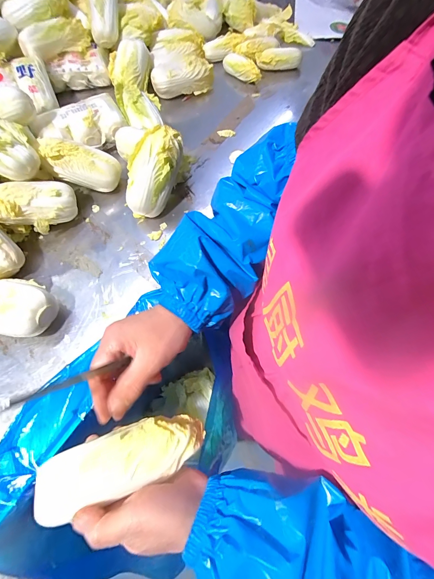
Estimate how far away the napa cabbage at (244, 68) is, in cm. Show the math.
Edges: (223, 58), (261, 78)
Actual size ≈ 11.4 cm
Apparent size = √((261 - 223)² + (78 - 58)²) = 43 px
Focal length ≈ 290 px
Distance from the camera = focal length · actual size / apparent size = 290 · 11.4 / 43 = 76.9 cm
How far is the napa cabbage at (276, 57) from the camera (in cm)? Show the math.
Edges: (255, 59), (302, 58)
Actual size ≈ 12.8 cm
Apparent size = √((302 - 255)² + (59 - 58)²) = 47 px
Distance from the camera = focal length · actual size / apparent size = 290 · 12.8 / 47 = 79.0 cm
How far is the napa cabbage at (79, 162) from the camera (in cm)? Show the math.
Edges: (37, 150), (121, 176)
Actual size ≈ 17.5 cm
Apparent size = √((121 - 37)² + (176 - 150)²) = 88 px
Distance from the camera = focal length · actual size / apparent size = 290 · 17.5 / 88 = 57.7 cm
